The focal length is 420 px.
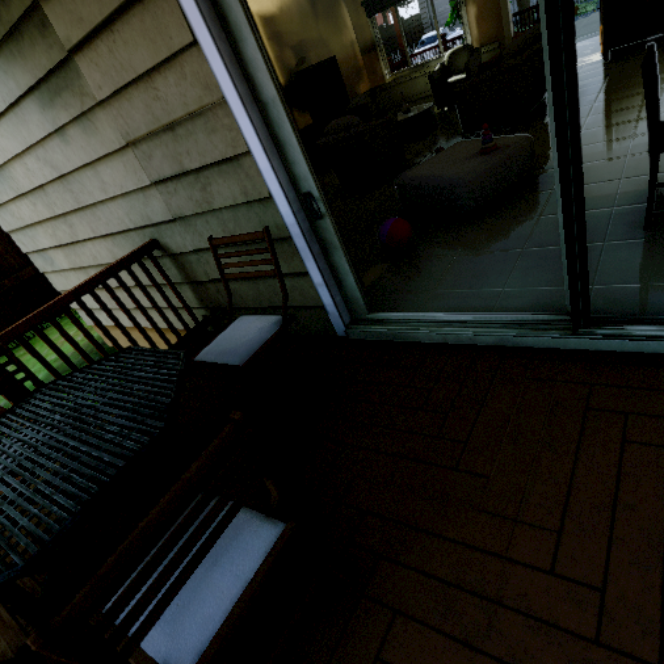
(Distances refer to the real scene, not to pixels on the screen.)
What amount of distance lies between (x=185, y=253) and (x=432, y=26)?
30.7 meters

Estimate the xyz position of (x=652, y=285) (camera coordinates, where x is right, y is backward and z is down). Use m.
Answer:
(1.68, -2.07, -0.24)

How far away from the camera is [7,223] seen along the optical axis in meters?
4.72

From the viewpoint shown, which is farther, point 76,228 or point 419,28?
point 419,28

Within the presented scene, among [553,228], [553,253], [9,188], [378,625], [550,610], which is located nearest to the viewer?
[550,610]

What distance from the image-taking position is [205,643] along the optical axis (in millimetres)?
1003

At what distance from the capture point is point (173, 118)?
2.47 meters

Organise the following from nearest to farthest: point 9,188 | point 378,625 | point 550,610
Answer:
1. point 550,610
2. point 378,625
3. point 9,188

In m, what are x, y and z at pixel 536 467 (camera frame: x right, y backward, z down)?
(0.79, -1.53, 0.52)

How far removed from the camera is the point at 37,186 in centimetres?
387

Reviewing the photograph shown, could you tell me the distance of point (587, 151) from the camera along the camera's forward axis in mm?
3853

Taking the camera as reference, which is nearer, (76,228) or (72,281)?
(76,228)

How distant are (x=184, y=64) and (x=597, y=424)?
2.53 meters

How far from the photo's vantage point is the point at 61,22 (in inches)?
98.0

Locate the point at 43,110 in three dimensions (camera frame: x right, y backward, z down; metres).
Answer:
(-1.93, -3.09, -1.48)

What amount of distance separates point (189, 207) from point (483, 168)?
235 centimetres

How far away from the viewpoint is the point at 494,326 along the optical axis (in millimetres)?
2224

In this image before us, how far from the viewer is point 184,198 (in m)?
2.88

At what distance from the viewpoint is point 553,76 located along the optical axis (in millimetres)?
1389

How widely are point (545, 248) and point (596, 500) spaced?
1.91m

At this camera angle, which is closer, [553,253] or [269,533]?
[269,533]

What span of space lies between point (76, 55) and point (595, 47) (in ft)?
29.4

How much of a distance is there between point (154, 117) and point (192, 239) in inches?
31.7
